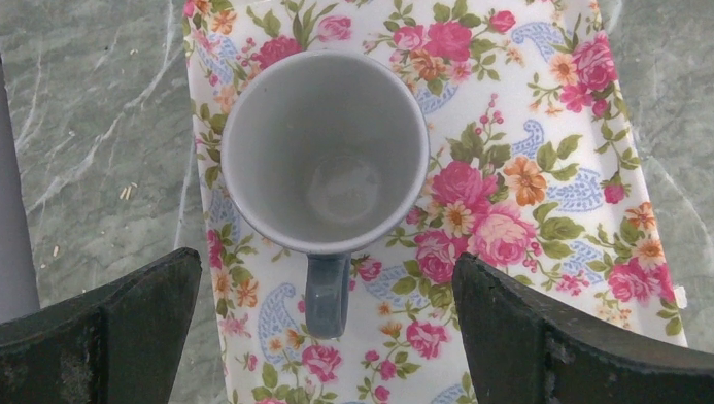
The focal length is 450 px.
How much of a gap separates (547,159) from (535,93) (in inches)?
1.41

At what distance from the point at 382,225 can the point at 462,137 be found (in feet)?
0.364

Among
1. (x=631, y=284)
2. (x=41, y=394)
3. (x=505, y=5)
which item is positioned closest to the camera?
(x=41, y=394)

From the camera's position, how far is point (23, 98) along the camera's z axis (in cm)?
25.1

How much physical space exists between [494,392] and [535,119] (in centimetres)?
16.6

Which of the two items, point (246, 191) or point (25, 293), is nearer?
point (246, 191)

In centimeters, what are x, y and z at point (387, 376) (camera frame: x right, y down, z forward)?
(1.5, 8.7, 22.0)

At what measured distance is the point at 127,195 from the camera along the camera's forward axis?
0.241 m

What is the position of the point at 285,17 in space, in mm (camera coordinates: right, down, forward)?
(-40, -104, 248)

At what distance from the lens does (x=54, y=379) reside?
0.073 meters

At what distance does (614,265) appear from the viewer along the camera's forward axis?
0.225 metres

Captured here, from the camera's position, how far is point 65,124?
0.815 feet

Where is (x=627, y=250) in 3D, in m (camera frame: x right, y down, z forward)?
(0.134, 0.024, 0.223)

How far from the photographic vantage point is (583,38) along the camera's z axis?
0.233 m

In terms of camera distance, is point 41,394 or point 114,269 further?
point 114,269

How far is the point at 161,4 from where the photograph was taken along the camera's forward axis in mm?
256

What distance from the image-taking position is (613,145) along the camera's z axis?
22.5 cm

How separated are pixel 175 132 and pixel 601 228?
231mm

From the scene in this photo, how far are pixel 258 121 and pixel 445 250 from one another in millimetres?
118

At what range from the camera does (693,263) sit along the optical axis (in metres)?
0.227

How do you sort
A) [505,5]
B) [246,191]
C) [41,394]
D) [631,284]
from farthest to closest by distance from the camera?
[505,5] > [631,284] > [246,191] > [41,394]

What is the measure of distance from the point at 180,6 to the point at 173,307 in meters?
0.201
